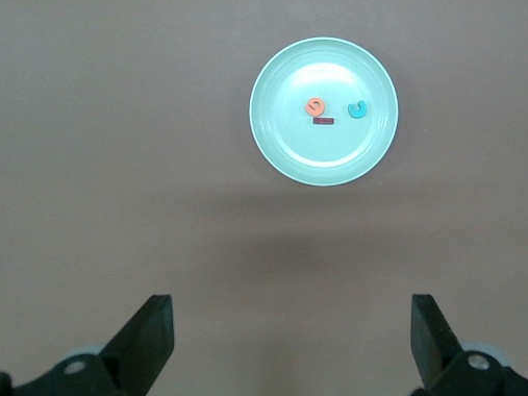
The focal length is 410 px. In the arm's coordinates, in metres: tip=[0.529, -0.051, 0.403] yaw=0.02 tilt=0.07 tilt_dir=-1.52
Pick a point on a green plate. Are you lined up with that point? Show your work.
Green plate: pixel (332, 70)
Where the gripper would land: (310, 150)
Gap right in the picture ≈ 0.031 m
Gap up in the picture ≈ 0.108 m
Picture right, in the arm's axes = (cos(yaw), sin(yaw)) = (cos(0.02), sin(0.02)) = (1.000, 0.020)
Picture up, in the arm's axes = (-sin(yaw), cos(yaw)) = (-0.020, 1.000)
Move = gap right × picture right + gap up × picture up = 0.031 × (1.000, 0.020) + 0.108 × (-0.020, 1.000) = (0.029, 0.109) m
Goal = tip + move = (0.529, -0.051) + (0.029, 0.109) = (0.558, 0.058) m
Distance to move = √(0.029² + 0.109²) = 0.113 m
Lined up (within 0.02 m)? 0.113 ≥ 0.02, so no
